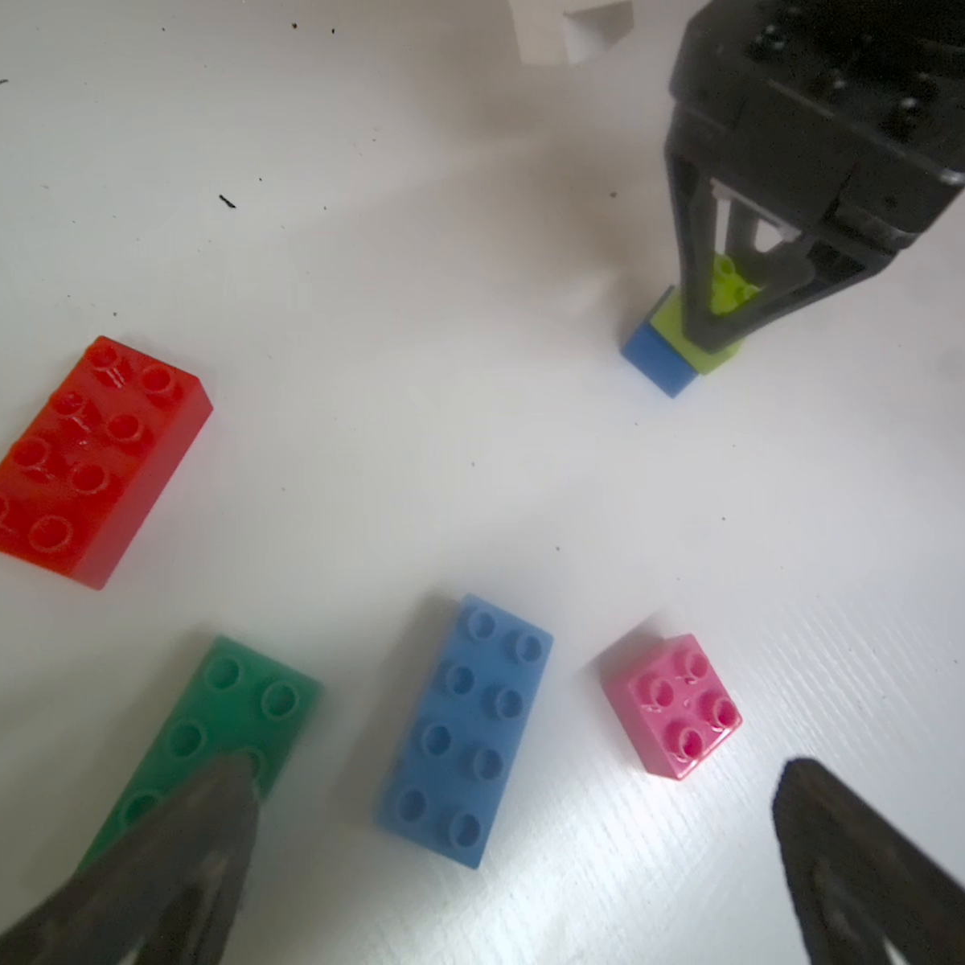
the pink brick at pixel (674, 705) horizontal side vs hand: right
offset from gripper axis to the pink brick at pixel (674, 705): right by 0.051 metres / down by 0.051 metres
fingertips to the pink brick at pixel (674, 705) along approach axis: 0.062 metres
